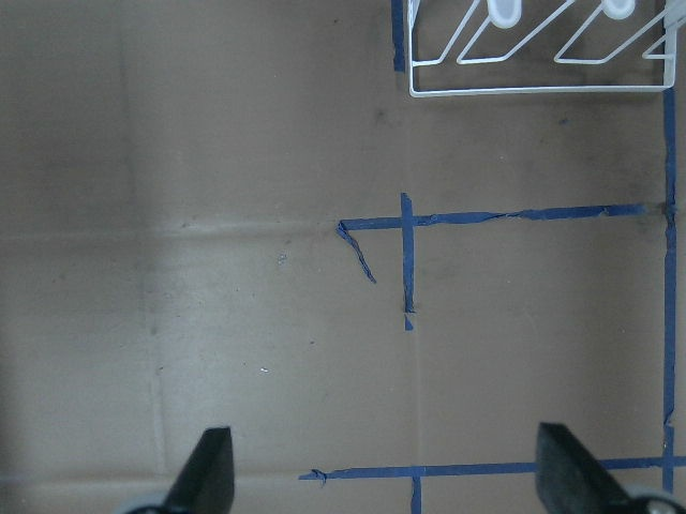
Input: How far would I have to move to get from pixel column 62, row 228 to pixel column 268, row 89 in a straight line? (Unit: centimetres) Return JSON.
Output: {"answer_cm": 23}
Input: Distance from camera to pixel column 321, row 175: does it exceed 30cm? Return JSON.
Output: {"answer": true}
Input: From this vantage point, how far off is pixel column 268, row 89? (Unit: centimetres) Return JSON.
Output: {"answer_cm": 45}
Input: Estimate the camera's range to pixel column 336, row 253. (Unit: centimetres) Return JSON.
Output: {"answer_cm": 46}
